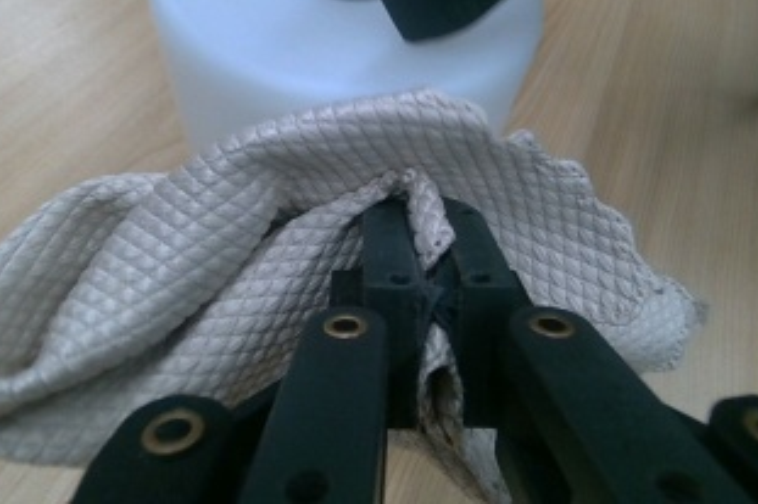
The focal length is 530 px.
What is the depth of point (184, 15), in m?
0.099
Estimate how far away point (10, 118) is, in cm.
23.1
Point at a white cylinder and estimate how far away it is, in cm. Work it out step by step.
Location: (279, 47)
Opposite edges: (159, 35), (537, 35)
Size in the image = 537 - 159 = 378 px
Real size ≈ 7.5 cm
Distance from the camera = focal length * real size / size in the image = 530 * 7.5 / 378 = 10.5 cm
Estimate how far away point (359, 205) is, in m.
0.101
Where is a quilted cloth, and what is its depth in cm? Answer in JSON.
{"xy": [142, 298], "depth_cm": 8.9}
